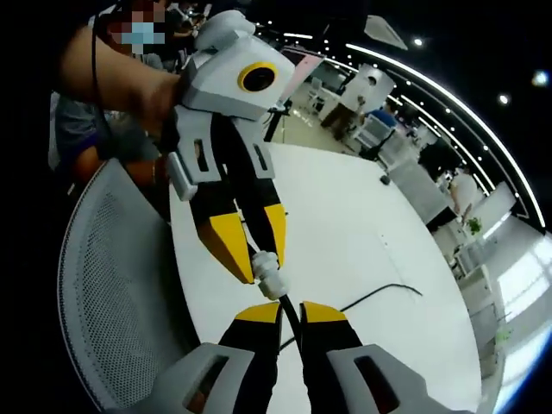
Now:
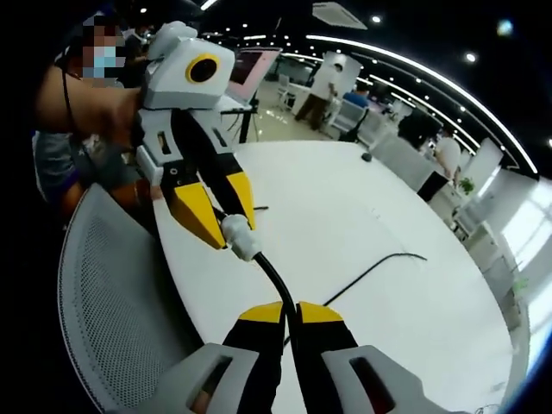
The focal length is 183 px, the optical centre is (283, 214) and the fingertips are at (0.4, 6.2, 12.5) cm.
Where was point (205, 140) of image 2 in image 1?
[246, 157]
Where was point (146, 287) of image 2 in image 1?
[149, 278]
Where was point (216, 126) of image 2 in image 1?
[257, 142]
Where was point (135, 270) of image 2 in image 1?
[142, 255]
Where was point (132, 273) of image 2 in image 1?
[138, 259]
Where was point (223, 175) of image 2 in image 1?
[261, 205]
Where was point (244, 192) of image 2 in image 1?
[280, 230]
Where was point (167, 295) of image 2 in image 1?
[170, 287]
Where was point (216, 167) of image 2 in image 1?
[254, 194]
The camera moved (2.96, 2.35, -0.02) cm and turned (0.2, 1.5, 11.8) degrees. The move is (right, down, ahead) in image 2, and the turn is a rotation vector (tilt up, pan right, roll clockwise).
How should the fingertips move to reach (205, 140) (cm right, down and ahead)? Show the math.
Match in image 1: (246, 157)
Lens distortion: too large to triangulate
Depth ≈ 13.7 cm
Right of the camera ≈ -6.7 cm
Down from the camera ≈ -6.4 cm
From the fingertips = (right, down, depth) - fingertips = (-6.7, -6.4, 13.7) - (0.4, 6.2, 12.5) = (-7.1, -12.6, 1.2) cm
Between the fingers? no
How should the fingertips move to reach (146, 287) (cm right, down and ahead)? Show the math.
Match in image 1: (149, 278)
Lens distortion: large, but it mostly cancels out here
Corrected for the turn = (149, 278) rotated by (-0.2, -1.5, -11.8) degrees = (158, 307)
Parallax in y = 307 - 287 = 20 px
Pixels from centre = 307 - 214 = 93 px
Depth = (focal length * move down - pixels from centre * move ahead) / parallax = (183 * 2.35 - 93 * (-0.02)) / 20 = (430.05 - (-1.86)) / 20 = 431.91 / 20 = 21.6 cm
Right of the camera ≈ -22.4 cm
Down from the camera ≈ 11.9 cm
From the fingertips = (right, down, depth) - fingertips = (-22.4, 11.9, 21.6) - (0.4, 6.2, 12.5) = (-22.8, 5.7, 9.1) cm
Between the fingers? no
